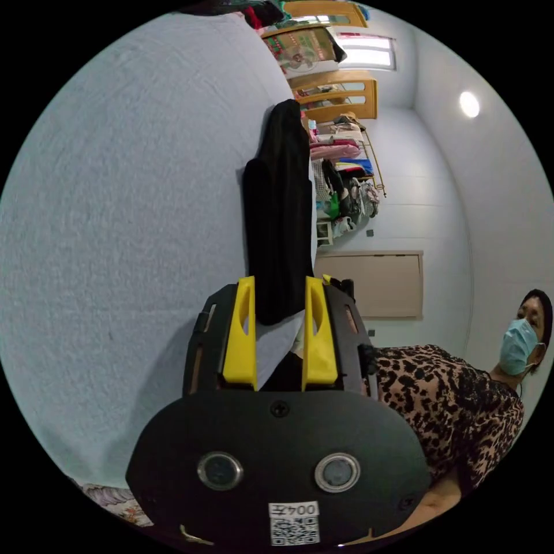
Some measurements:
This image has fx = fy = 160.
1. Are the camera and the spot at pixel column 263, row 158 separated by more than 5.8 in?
Yep
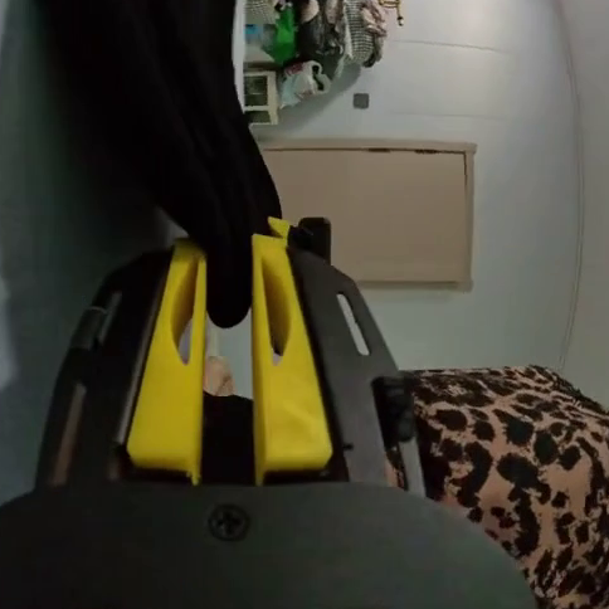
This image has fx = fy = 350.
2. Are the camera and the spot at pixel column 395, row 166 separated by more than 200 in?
Nope
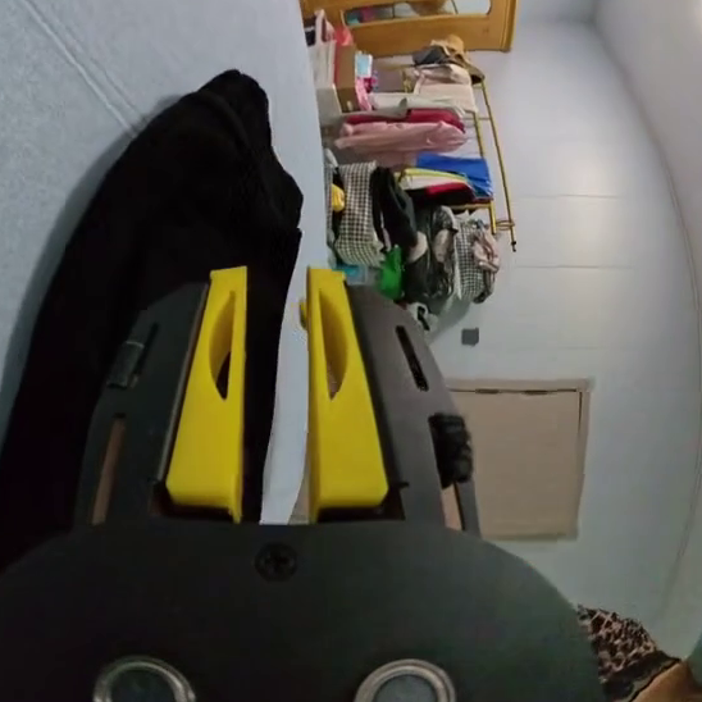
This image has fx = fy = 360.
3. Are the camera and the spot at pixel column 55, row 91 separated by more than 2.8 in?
Yep
